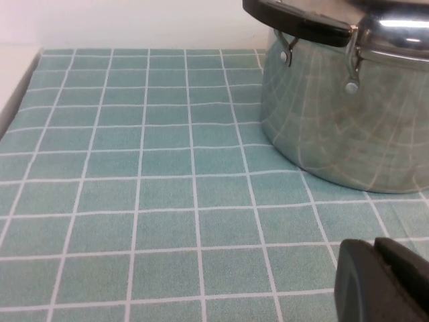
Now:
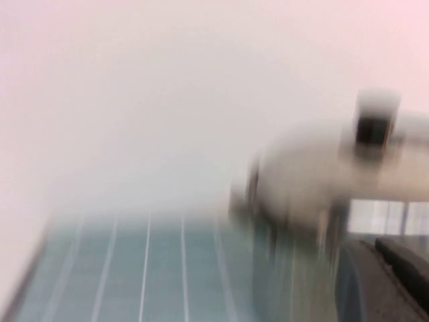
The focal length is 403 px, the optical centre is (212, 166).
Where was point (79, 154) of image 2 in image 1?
out of view
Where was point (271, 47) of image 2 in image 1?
out of view
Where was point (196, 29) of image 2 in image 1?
out of view
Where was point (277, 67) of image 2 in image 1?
out of view
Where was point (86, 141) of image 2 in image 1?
out of view
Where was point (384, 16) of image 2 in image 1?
out of view
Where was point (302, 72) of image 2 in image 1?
out of view
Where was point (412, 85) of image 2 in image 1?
out of view
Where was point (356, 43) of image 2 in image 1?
out of view
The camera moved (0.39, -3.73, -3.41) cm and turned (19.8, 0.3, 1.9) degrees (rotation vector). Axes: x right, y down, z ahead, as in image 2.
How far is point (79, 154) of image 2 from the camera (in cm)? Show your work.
Match in image 1: out of view, so can't triangulate
Depth by eye ≈ 61.7 cm
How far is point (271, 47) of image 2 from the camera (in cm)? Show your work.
Match in image 1: out of view, so can't triangulate
Depth by eye ≈ 58.0 cm
